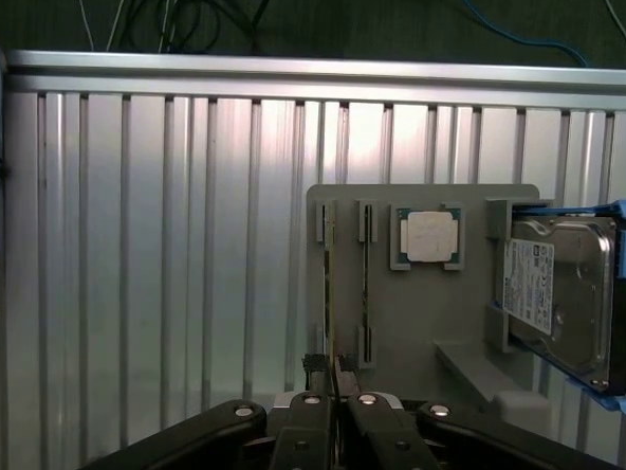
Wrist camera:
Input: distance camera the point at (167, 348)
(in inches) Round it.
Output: About 15 inches
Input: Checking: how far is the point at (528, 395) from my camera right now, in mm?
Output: About 247 millimeters
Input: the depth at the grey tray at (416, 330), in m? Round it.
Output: About 0.38 meters
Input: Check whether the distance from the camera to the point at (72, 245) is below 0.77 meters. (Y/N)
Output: Y
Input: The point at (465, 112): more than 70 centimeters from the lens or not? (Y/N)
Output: N
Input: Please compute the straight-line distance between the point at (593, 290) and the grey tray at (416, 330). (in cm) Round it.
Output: About 16 centimeters
